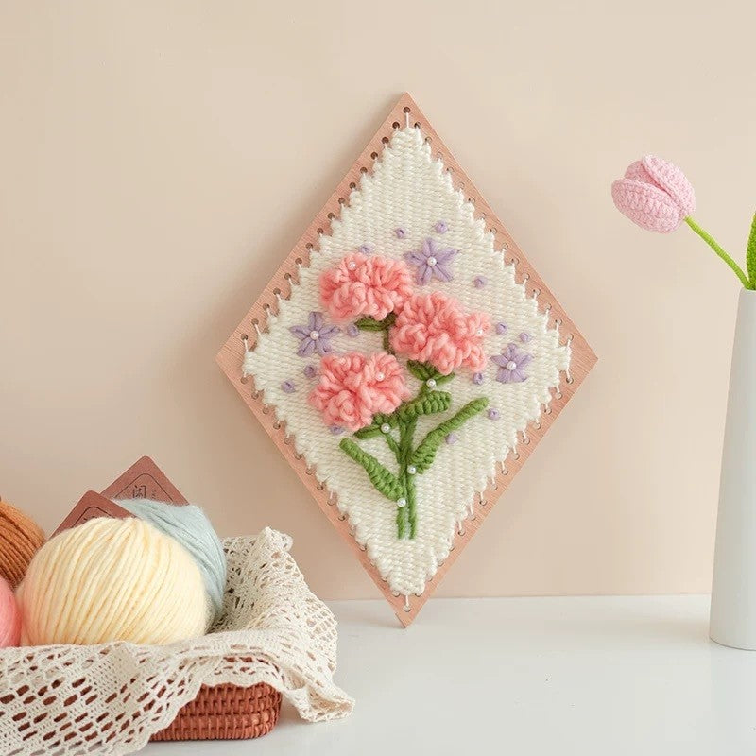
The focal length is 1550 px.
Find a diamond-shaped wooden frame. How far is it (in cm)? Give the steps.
Pixel: (284, 290)
Opposite edges: (398, 101), (413, 619)
Size in the image = √((413 − 398)² + (619 − 101)²) = 518 px
Physical size ≈ 30.4 cm
Depth = focal length × physical size ÷ size in the image = 1550 × 30.4 ÷ 518 = 91.0 cm
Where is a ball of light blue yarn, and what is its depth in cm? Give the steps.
Pixel: (189, 539)
Opposite edges: (151, 499), (225, 589)
Size in the image = √((225 − 151)² + (589 − 499)²) = 117 px
Physical size ≈ 6.1 cm
Depth = focal length × physical size ÷ size in the image = 1550 × 6.1 ÷ 117 = 80.8 cm
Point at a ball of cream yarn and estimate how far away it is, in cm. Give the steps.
Pixel: (111, 588)
Opposite edges: (17, 593), (202, 584)
Size in the image = √((202 − 17)² + (593 − 584)²) = 185 px
Physical size ≈ 8.9 cm
Depth = focal length × physical size ÷ size in the image = 1550 × 8.9 ÷ 185 = 74.6 cm
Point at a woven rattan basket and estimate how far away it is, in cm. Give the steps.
Pixel: (226, 713)
Opposite edges: (150, 738), (280, 702)
Size in the image = √((280 − 150)² + (738 − 702)²) = 135 px
Physical size ≈ 6.3 cm
Depth = focal length × physical size ÷ size in the image = 1550 × 6.3 ÷ 135 = 72.3 cm
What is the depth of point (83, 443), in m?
0.93
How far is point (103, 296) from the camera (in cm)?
92.2
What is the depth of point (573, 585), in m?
0.95
